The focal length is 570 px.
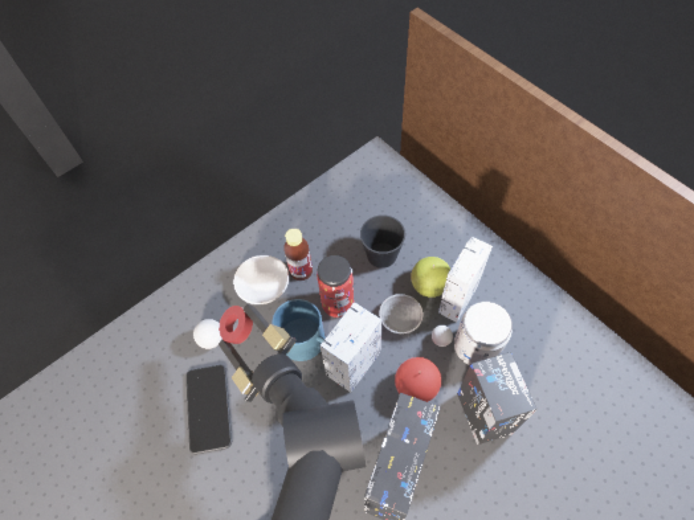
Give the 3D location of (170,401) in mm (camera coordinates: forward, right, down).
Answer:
(1052, -333, 267)

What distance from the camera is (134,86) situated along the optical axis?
2603mm

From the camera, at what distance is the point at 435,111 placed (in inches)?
50.48

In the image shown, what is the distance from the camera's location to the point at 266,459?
39.12 inches

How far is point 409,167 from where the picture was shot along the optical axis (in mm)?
1306

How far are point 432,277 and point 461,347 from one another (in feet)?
0.471

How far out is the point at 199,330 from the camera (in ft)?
3.488

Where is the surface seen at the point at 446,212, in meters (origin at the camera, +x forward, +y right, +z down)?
(1.241, 0.218, -0.104)

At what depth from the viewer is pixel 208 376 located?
106.5cm

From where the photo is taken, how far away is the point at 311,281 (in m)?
1.168

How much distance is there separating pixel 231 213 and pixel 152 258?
0.345m

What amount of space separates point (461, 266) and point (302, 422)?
40.5 cm

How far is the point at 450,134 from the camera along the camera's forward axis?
1286mm

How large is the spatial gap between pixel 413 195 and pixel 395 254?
200 mm

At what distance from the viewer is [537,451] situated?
98.6cm

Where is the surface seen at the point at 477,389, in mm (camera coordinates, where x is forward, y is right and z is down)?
(901, 208, 207)

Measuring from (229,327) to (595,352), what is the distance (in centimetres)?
68.0

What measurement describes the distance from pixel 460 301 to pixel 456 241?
206 mm
